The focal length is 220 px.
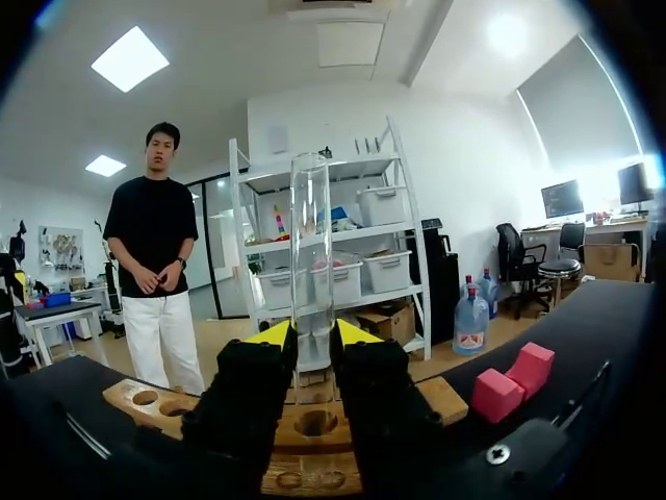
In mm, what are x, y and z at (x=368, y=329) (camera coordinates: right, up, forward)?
(334, -591, 1382)

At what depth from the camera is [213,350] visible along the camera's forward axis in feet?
6.384

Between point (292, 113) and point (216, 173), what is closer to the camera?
point (292, 113)

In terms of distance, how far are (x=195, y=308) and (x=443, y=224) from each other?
3.841m

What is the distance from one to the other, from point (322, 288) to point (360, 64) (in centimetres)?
223.3

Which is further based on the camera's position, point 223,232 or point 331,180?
point 223,232

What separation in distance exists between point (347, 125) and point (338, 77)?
0.568 meters

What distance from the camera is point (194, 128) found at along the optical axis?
212.9 cm

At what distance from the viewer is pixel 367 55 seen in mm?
1406

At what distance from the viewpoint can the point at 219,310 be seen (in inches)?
123.14

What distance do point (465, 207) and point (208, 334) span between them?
10.765 feet

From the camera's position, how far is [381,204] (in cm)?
131.9

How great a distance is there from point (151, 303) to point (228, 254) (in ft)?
8.058

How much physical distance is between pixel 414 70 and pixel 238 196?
2.020 m

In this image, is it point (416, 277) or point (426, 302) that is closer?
point (426, 302)

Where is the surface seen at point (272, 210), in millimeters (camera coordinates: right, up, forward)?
(-395, 262, 1797)

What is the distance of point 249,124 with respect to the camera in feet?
6.069

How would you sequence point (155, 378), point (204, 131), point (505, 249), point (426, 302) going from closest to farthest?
1. point (155, 378)
2. point (426, 302)
3. point (505, 249)
4. point (204, 131)

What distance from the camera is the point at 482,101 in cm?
165.4

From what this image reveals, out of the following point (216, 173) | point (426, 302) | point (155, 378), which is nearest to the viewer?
point (155, 378)

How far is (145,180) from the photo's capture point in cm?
80.8

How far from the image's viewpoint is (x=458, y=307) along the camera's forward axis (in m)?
1.277

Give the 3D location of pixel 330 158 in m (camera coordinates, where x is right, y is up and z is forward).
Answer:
(0.071, 0.548, 1.373)
